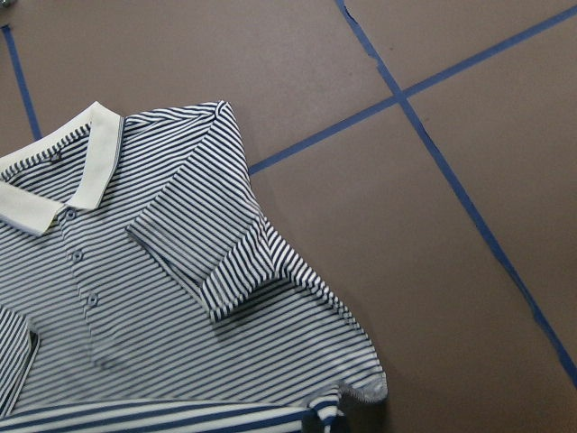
**Which is further off, point (240,80) or point (290,400)?**
point (240,80)

**Camera-to-point (150,365) range? Measure in meters. Leave out the unit.**
0.411

**Would you say point (217,37) sits under 0.6 m away from the camera?**
Yes

**Which one is less deep in the scene, point (64,102) or point (71,307)?**
point (71,307)

